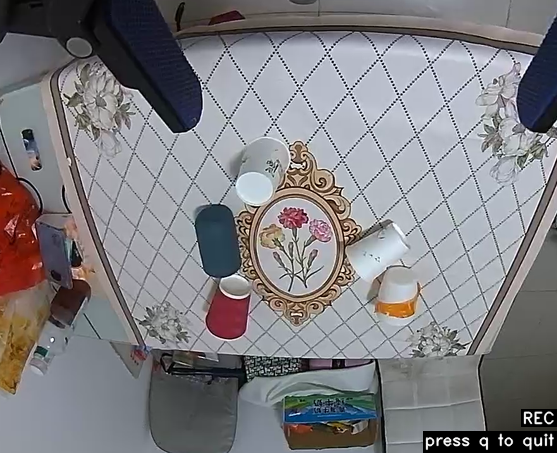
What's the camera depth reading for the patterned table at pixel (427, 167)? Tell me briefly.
I'd say 558 mm.
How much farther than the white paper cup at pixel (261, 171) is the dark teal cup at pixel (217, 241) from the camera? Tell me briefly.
Around 122 mm, I think.
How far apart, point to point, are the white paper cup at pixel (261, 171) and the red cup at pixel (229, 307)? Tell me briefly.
Estimated: 318 mm.
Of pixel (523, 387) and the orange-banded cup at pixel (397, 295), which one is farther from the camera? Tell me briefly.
Pixel (523, 387) is the more distant one.
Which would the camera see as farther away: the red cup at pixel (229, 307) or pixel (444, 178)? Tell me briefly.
Probably the red cup at pixel (229, 307).
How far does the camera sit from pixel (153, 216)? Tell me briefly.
Approximately 697 mm.
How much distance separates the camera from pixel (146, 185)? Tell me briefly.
The depth is 656 mm.
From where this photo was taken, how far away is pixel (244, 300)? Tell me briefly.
Around 728 mm.
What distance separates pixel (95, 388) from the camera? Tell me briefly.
The camera is 1160 mm from pixel (95, 388).
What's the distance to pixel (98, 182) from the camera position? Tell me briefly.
I'd estimate 666 mm.
